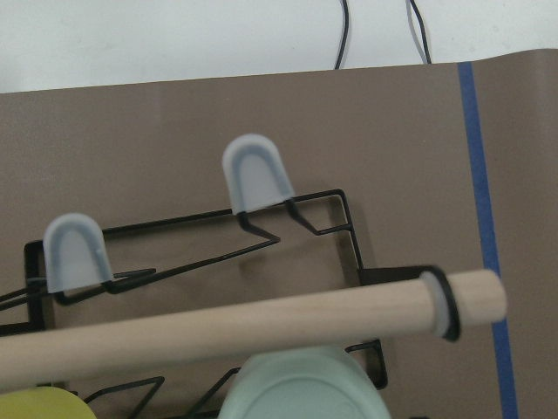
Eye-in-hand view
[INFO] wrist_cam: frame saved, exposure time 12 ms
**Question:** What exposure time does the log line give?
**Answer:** 12 ms

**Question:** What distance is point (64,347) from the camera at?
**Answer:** 4.2 inches

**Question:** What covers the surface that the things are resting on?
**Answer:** Brown paper, or something like it

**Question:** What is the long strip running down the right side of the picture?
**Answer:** A strip of blue tape

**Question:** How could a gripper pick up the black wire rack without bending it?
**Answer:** Grip its thick outer frame gently

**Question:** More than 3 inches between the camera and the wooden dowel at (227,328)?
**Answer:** yes

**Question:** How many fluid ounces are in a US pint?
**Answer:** There are 16 US fluid ounces in a US pint.

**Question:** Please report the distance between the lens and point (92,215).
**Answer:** 11.7 inches

